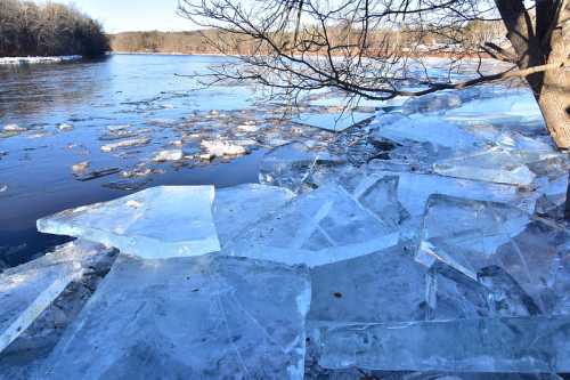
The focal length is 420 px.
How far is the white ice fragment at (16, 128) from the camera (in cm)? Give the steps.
Endpoints: (2, 128), (26, 128)
Physical size ≈ 40.3 cm
Size in the image = 26 − 2 = 24 px
Depth = focal length × physical size ÷ size in the image = 420 × 40.3 ÷ 24 = 705.2 cm
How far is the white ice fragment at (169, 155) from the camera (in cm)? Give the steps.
Endpoints: (153, 158), (182, 155)
Physical size ≈ 38.1 cm
Size in the image = √((182 − 153)² + (158 − 155)²) = 29 px
Depth = focal length × physical size ÷ size in the image = 420 × 38.1 ÷ 29 = 551.8 cm
